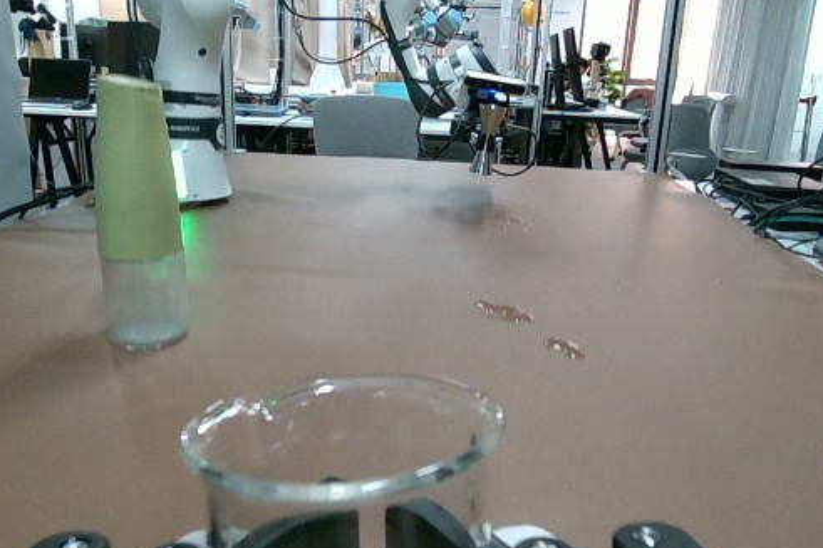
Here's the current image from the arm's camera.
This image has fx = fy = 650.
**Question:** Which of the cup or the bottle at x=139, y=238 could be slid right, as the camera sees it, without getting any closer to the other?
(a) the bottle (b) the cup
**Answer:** (b) the cup

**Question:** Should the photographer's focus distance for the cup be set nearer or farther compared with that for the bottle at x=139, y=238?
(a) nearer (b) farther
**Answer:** (a) nearer

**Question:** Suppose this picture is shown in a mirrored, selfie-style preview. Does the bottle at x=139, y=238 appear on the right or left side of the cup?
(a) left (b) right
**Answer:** (b) right

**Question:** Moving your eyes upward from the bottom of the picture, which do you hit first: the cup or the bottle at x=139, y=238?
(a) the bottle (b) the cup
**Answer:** (b) the cup

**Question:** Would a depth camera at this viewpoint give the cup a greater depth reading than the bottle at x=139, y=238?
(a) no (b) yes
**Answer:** (a) no

